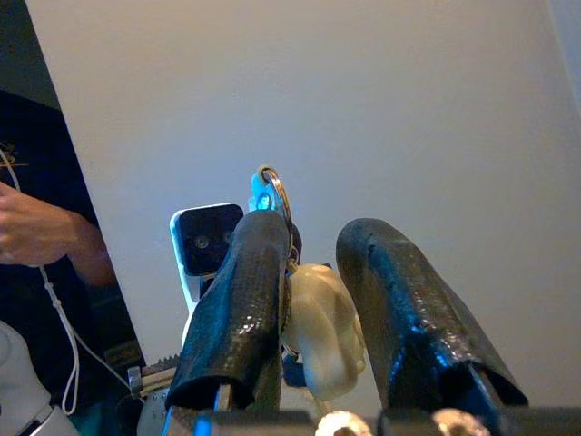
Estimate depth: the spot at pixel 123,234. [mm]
489 mm
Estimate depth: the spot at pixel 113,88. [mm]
494 mm
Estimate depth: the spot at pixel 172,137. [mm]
504 mm
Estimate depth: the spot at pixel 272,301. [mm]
64 mm
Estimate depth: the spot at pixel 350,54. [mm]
563 mm
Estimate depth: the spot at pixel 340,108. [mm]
557 mm
